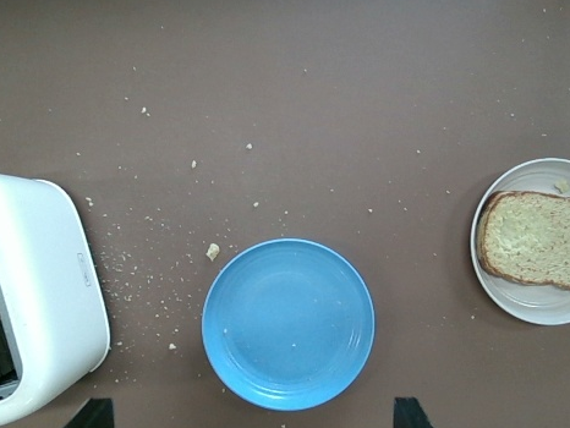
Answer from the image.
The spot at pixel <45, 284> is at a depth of 0.418 m.
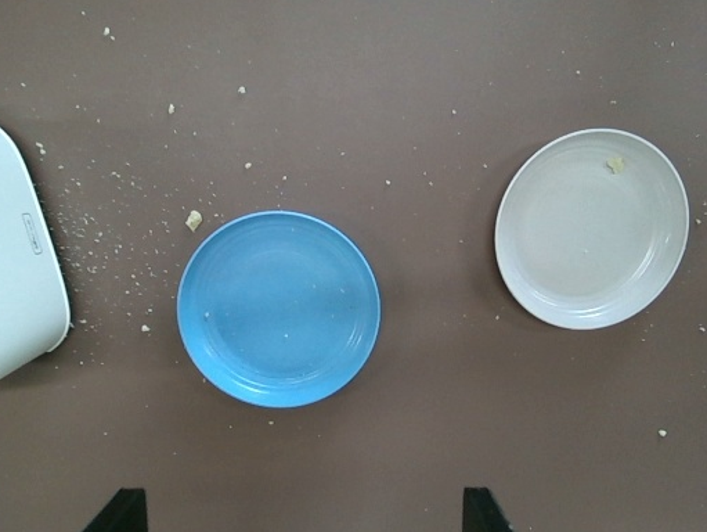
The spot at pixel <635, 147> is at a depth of 0.532 m.
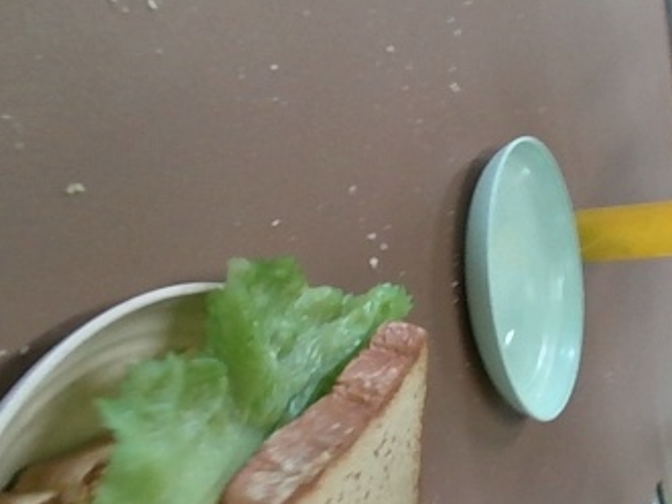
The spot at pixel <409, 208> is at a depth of 0.445 m.
